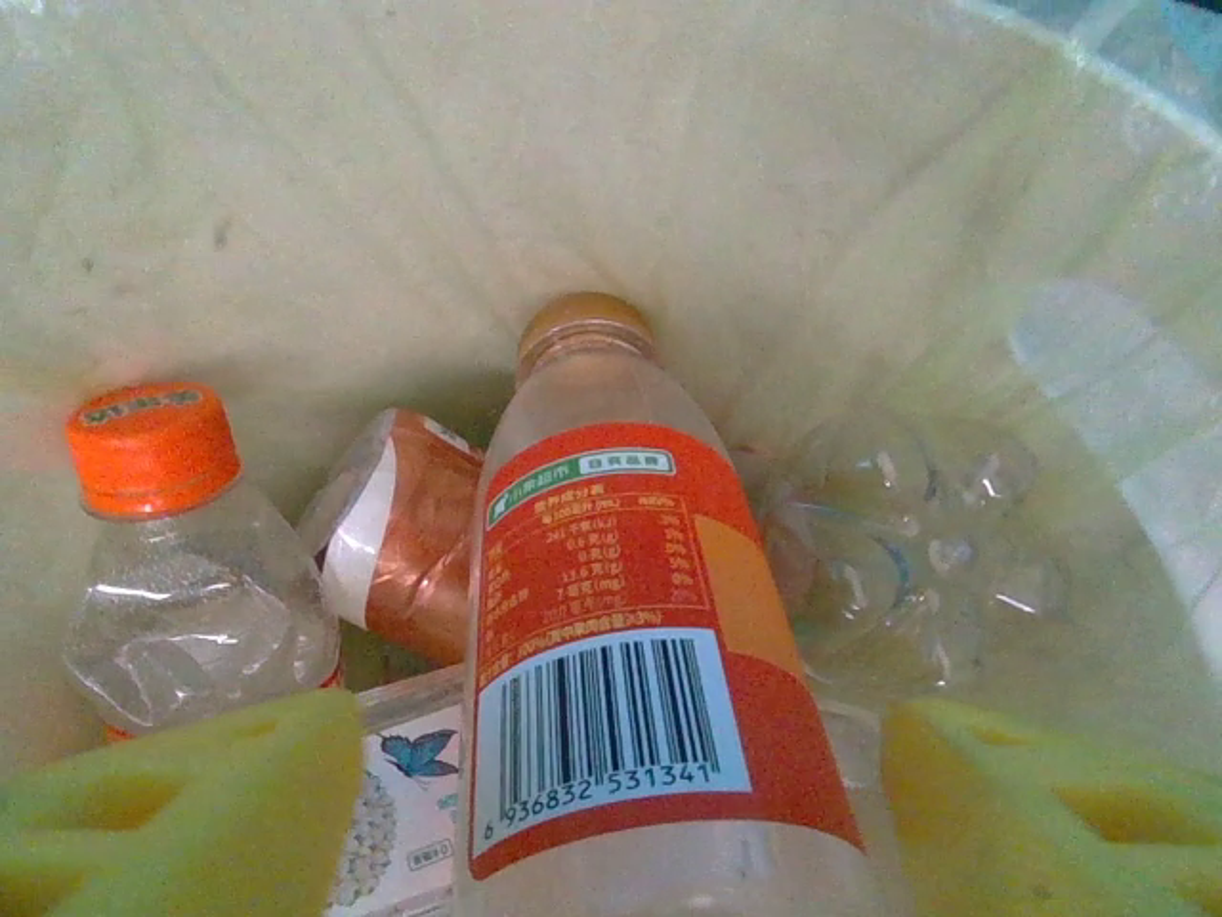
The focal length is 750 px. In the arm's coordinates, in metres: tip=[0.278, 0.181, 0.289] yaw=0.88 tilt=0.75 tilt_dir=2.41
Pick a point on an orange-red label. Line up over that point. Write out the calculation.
Orange-red label: at (631, 629)
Going straight down, the gripper lands at: (620, 730)
Offset right in the picture ~ 0.001 m
Offset up in the picture ~ 0.013 m
Picture right, in the arm's axes = (cos(yaw), sin(yaw)) = (cos(0.88), sin(0.88)) = (0.637, 0.771)
Picture up, in the arm's axes = (-sin(yaw), cos(yaw)) = (-0.771, 0.637)
Move = offset right * picture right + offset up * picture up = 0.001 * (0.637, 0.771) + 0.013 * (-0.771, 0.637) = (-0.009, 0.009) m
Goal = tip + move = (0.278, 0.181) + (-0.009, 0.009) = (0.269, 0.190) m
Length of the move = sqrt((-0.009)**2 + 0.009**2) = 0.013 m
Lined up before the move (within 0.02 m)? 0.013 < 0.02, so yes
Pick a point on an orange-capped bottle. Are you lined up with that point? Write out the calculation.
Orange-capped bottle: at (172, 574)
Going straight down, the gripper lands at: (620, 730)
Offset right in the picture ~ -0.095 m
Offset up in the picture ~ 0.027 m
Picture right, in the arm's axes = (cos(yaw), sin(yaw)) = (cos(0.88), sin(0.88)) = (0.637, 0.771)
Picture up, in the arm's axes = (-sin(yaw), cos(yaw)) = (-0.771, 0.637)
Move = offset right * picture right + offset up * picture up = -0.095 * (0.637, 0.771) + 0.027 * (-0.771, 0.637) = (-0.081, -0.056) m
Goal = tip + move = (0.278, 0.181) + (-0.081, -0.056) = (0.197, 0.125) m
Length of the move = sqrt((-0.081)**2 + (-0.056)**2) = 0.098 m
Lined up (within 0.02 m)? 0.098 >= 0.02, so no
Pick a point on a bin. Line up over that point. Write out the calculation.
Bin: at (573, 172)
Going straight down, the gripper lands at: (620, 730)
Offset right in the picture ~ -0.009 m
Offset up in the picture ~ 0.108 m
Picture right, in the arm's axes = (cos(yaw), sin(yaw)) = (cos(0.88), sin(0.88)) = (0.637, 0.771)
Picture up, in the arm's axes = (-sin(yaw), cos(yaw)) = (-0.771, 0.637)
Move = offset right * picture right + offset up * picture up = -0.009 * (0.637, 0.771) + 0.108 * (-0.771, 0.637) = (-0.089, 0.062) m
Goal = tip + move = (0.278, 0.181) + (-0.089, 0.062) = (0.189, 0.243) m
Length of the move = sqrt((-0.089)**2 + 0.062**2) = 0.108 m
Lined up before the move (within 0.02 m)? 0.108 >= 0.02, so no
